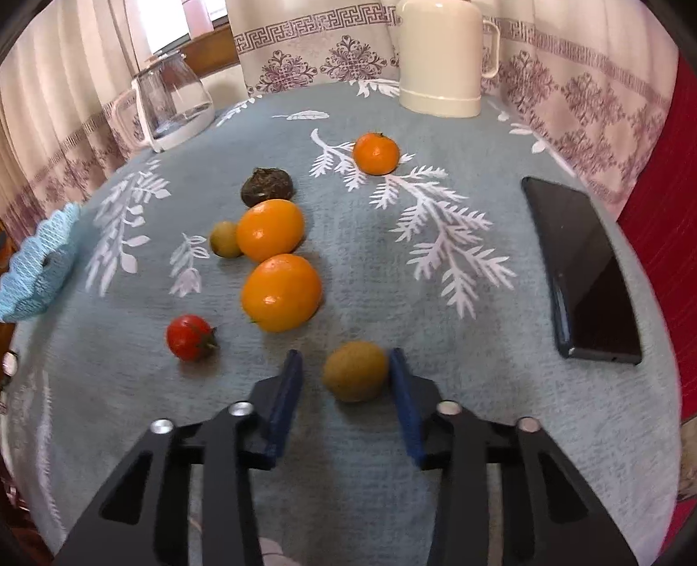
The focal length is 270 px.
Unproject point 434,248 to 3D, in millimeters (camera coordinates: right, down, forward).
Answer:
(53, -21, 162)

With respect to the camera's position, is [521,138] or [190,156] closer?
[521,138]

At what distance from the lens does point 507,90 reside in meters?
0.410

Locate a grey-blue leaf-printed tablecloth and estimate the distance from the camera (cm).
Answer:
(459,393), 10.9 cm

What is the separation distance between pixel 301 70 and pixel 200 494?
0.701 m

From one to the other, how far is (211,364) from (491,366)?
0.144m

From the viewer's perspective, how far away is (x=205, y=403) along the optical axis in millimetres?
116

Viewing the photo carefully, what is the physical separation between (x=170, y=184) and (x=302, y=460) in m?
0.347

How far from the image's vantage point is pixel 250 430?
0.226 feet

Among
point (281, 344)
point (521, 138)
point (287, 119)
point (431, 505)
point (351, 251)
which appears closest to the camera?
point (431, 505)

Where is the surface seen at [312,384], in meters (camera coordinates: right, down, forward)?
(-0.017, 0.047, 0.121)

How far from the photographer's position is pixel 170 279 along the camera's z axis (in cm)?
17.7

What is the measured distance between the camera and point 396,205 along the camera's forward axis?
0.192 m

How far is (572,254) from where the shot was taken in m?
0.140

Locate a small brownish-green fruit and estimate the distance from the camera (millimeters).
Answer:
(355, 370), 106 millimeters

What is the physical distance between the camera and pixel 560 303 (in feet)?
0.402

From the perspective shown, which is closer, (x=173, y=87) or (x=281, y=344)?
(x=281, y=344)

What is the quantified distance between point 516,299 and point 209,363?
0.575 feet

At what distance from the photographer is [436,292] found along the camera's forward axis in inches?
5.65
